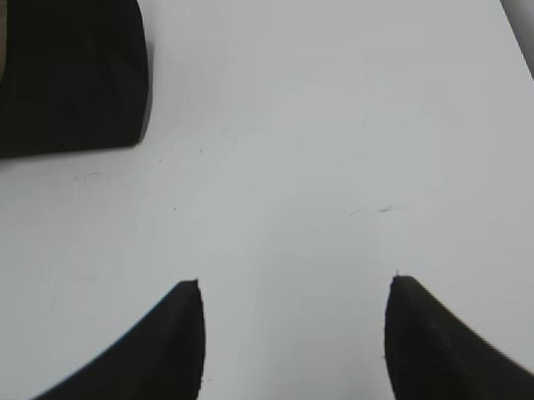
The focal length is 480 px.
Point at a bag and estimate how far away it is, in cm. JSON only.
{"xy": [64, 79], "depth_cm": 37.2}
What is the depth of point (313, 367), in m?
0.33
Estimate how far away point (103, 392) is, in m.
0.07
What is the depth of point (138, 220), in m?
0.39
